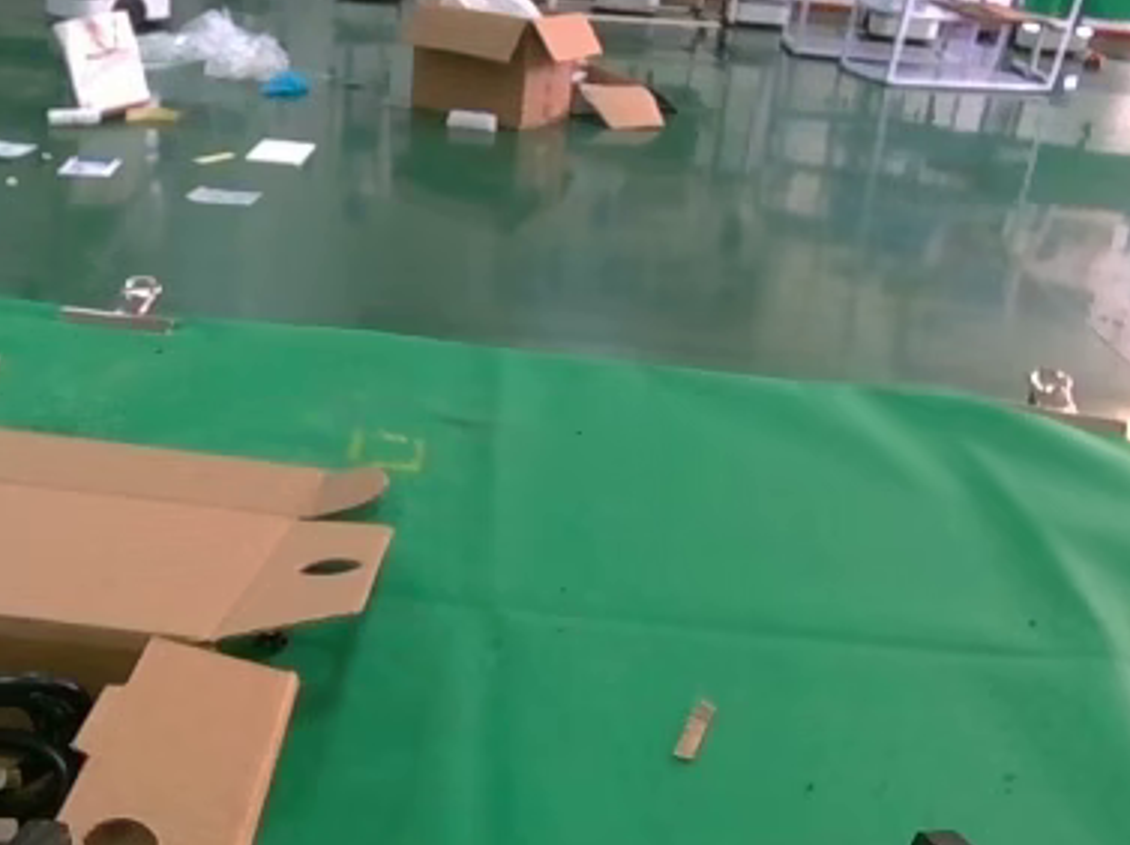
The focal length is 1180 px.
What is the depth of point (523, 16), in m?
3.965
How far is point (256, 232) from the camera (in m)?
3.158
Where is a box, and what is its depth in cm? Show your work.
Pixel: (505, 64)
Edge pixels: (414, 58), (569, 74)
Apparent span = sqrt((569 - 414)^2 + (74 - 58)^2) = 156 px
Actual span ≈ 55.5 cm
Distance from the camera = focal length * actual span / apparent span = 1180 * 55.5 / 156 = 419.8 cm
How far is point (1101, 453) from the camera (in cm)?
68.2
